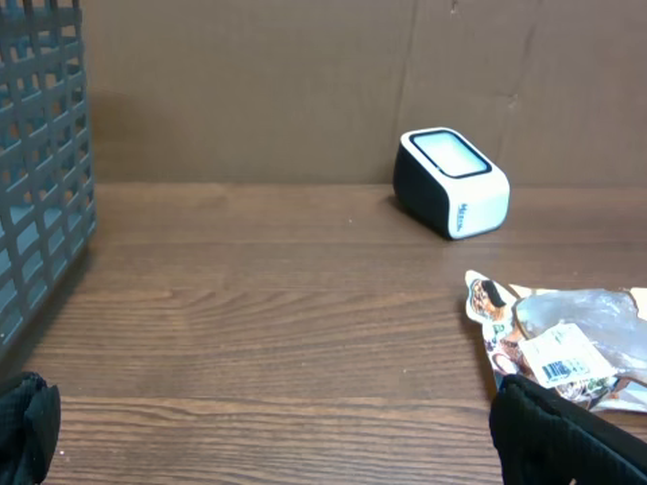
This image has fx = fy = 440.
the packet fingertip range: 0.30 m
